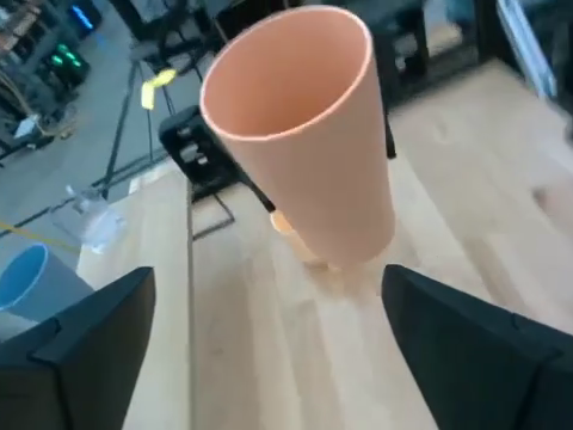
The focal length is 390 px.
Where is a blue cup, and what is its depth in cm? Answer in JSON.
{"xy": [39, 287], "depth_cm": 39.5}
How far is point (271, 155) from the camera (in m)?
0.15
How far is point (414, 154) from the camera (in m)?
0.57
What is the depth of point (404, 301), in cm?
9.6
